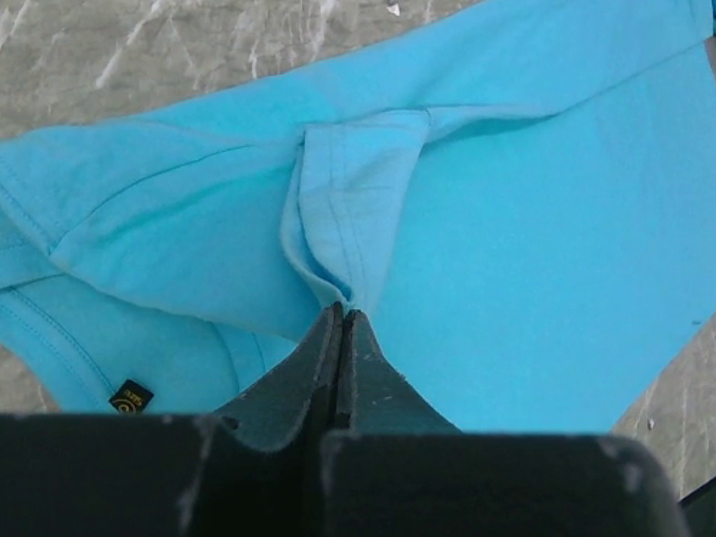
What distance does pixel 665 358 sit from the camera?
47.1 cm

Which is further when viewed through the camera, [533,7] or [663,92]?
[663,92]

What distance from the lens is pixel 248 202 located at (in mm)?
301

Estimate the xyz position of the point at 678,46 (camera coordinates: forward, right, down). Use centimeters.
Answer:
(51.8, 30.5, -21.1)

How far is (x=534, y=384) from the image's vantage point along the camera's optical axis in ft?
1.31

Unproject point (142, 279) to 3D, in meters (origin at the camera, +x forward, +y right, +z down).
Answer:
(0.274, -0.105, 0.005)

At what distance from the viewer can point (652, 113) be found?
491 mm

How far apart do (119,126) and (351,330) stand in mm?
203

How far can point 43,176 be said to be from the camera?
10.00 inches

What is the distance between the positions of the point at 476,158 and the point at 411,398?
0.32m

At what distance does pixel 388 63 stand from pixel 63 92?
0.617 feet

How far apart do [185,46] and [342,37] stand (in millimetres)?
99

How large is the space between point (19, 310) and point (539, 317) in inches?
12.70

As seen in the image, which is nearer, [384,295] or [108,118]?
[108,118]

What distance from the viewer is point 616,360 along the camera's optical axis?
1.447 feet

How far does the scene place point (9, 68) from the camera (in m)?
0.26

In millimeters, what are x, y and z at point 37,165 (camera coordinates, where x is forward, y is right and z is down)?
(253, -145, -47)

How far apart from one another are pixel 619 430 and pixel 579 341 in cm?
8.4

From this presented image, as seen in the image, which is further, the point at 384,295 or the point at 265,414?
the point at 384,295

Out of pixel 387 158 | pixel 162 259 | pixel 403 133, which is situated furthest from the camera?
pixel 403 133

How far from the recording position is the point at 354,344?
0.12 metres

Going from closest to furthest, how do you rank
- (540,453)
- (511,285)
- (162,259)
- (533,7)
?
(540,453), (162,259), (511,285), (533,7)

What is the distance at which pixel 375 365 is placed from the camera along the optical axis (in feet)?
0.34
